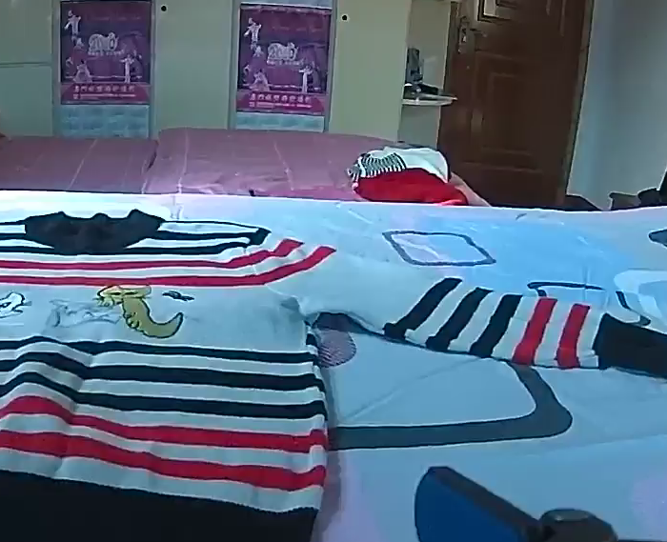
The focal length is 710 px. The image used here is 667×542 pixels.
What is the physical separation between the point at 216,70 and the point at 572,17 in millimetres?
2079

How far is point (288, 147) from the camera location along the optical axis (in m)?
2.38

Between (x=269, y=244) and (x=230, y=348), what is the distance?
0.22 m

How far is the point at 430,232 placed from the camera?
0.89 m

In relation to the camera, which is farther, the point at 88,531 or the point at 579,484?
the point at 579,484

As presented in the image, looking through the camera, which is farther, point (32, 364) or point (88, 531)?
point (32, 364)

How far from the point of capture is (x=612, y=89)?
3671mm

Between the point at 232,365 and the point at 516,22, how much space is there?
3.63 metres

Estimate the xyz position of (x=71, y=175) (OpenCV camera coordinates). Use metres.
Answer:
(-0.785, -0.298, 2.051)

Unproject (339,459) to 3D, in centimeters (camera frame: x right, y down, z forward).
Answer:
(0.6, 12.3, 45.8)

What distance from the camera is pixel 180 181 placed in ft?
6.05

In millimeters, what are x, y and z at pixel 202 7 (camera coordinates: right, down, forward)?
(-536, -1161, 2933)

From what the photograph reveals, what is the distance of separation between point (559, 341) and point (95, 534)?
1.448ft

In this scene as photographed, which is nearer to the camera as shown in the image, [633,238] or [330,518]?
[330,518]

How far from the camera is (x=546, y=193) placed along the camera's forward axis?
13.400 ft

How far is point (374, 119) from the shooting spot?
3290 mm

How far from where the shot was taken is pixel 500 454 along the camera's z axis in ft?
1.57

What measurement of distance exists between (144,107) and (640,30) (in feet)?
8.40

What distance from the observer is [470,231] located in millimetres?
913

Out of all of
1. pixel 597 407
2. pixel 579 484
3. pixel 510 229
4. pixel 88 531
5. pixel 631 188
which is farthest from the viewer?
pixel 631 188

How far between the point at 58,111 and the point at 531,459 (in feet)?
9.73

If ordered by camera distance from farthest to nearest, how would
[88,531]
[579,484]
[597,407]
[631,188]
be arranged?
1. [631,188]
2. [597,407]
3. [579,484]
4. [88,531]

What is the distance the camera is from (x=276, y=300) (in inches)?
25.39
